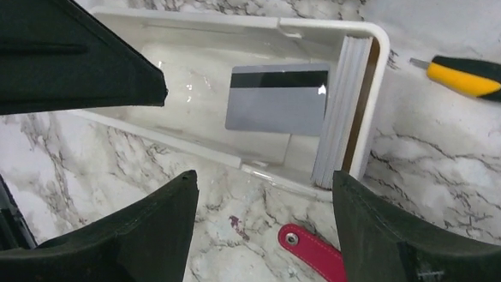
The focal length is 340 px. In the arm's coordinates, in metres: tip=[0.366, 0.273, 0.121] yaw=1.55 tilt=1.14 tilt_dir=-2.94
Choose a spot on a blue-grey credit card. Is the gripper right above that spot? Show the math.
Blue-grey credit card: at (272, 98)
Where the gripper would land: (300, 184)
Offset right in the picture ≈ -0.045 m
Offset up in the picture ≈ 0.074 m
Picture right, in the arm's axes = (cos(yaw), sin(yaw)) = (cos(1.55), sin(1.55)) = (0.021, 1.000)
Picture up, in the arm's axes = (-sin(yaw), cos(yaw)) = (-1.000, 0.021)
Move = offset right · picture right + offset up · picture up = -0.045 · (0.021, 1.000) + 0.074 · (-1.000, 0.021) = (-0.075, -0.043) m
Goal = tip + move = (0.366, 0.273) + (-0.075, -0.043) = (0.291, 0.230) m
Distance to move = √((-0.075)² + (-0.043)²) = 0.086 m
Lined up (within 0.02 m)? 0.086 ≥ 0.02, so no
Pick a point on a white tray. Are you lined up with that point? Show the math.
White tray: at (197, 49)
Where the gripper would land: (300, 184)
Offset right in the picture ≈ -0.119 m
Offset up in the picture ≈ 0.133 m
Picture right, in the arm's axes = (cos(yaw), sin(yaw)) = (cos(1.55), sin(1.55)) = (0.021, 1.000)
Picture up, in the arm's axes = (-sin(yaw), cos(yaw)) = (-1.000, 0.021)
Move = offset right · picture right + offset up · picture up = -0.119 · (0.021, 1.000) + 0.133 · (-1.000, 0.021) = (-0.135, -0.116) m
Goal = tip + move = (0.366, 0.273) + (-0.135, -0.116) = (0.231, 0.157) m
Distance to move = √((-0.135)² + (-0.116)²) = 0.178 m
Lined up (within 0.02 m)? 0.178 ≥ 0.02, so no
